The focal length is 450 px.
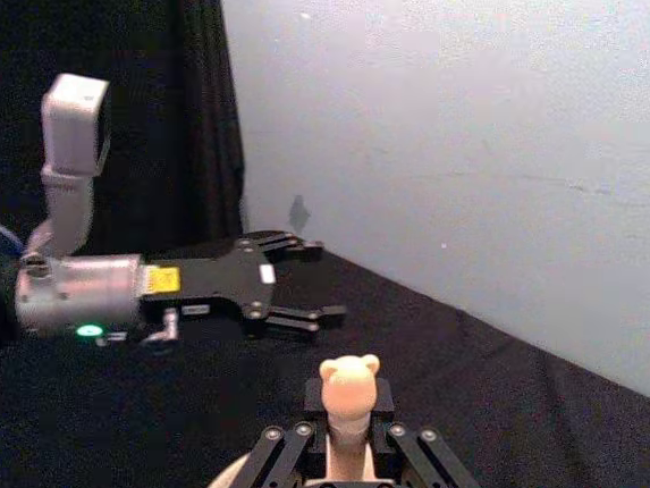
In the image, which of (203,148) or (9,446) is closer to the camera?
(9,446)

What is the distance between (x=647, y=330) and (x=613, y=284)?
0.048 m

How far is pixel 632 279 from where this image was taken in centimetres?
39.5

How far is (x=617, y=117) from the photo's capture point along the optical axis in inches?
14.84

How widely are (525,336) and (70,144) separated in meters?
0.471

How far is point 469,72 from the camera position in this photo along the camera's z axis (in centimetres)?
48.0

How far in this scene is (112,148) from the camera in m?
0.849

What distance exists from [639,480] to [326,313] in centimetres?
25.4

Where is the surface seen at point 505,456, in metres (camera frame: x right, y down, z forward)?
(0.139, 0.164, 0.339)

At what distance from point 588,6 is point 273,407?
1.446ft

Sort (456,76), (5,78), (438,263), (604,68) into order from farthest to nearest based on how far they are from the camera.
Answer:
(5,78) → (438,263) → (456,76) → (604,68)

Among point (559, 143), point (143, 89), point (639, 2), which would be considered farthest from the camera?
point (143, 89)

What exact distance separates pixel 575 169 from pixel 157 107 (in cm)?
75.4

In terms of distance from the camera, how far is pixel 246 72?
0.857 meters

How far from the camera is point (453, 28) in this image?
0.484 m

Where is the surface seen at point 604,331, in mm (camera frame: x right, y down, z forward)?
(269, 85, 425)

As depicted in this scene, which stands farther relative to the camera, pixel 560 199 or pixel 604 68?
pixel 560 199

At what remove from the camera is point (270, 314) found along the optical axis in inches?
12.76

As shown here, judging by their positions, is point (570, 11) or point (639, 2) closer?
point (639, 2)

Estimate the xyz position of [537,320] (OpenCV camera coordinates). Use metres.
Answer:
(0.230, 0.083, 0.480)

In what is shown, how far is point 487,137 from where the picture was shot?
481mm

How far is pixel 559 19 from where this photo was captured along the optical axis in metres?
0.396

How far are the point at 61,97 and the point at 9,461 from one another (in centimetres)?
29.5
